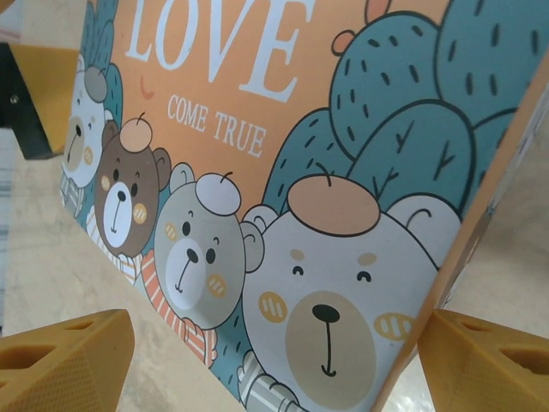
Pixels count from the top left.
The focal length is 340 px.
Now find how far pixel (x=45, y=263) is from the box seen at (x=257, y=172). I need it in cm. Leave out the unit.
42.8

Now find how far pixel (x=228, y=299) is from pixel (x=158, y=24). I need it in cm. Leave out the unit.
8.8

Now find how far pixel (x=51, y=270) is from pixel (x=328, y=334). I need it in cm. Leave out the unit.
42.0

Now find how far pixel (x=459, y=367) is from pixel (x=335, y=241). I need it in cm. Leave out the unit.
4.1

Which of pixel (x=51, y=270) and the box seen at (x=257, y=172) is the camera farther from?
pixel (x=51, y=270)

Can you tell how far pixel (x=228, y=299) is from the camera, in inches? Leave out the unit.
3.7

